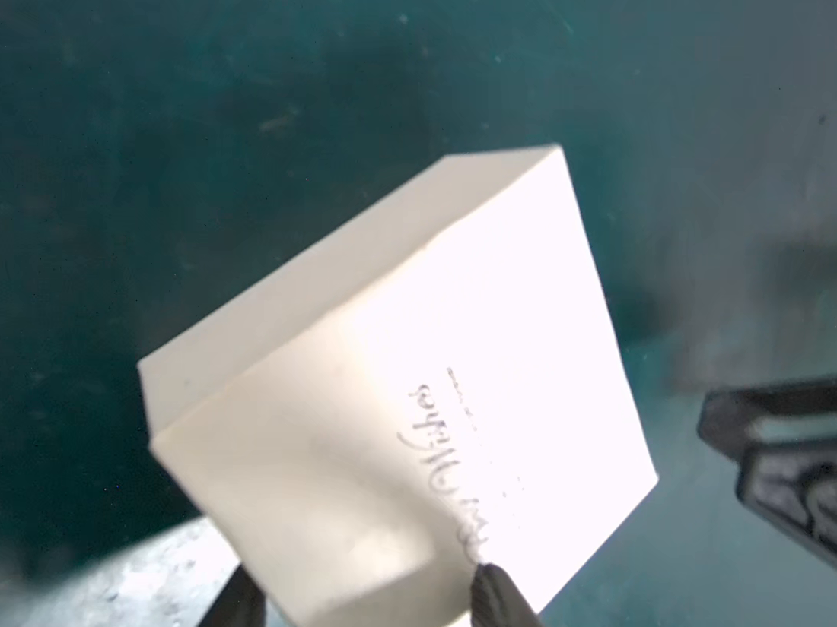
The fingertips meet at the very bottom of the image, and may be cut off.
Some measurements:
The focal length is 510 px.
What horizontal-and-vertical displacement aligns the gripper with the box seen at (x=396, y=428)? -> 0.4 cm to the right / 3.7 cm up.
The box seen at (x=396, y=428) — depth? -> 7.8 cm.
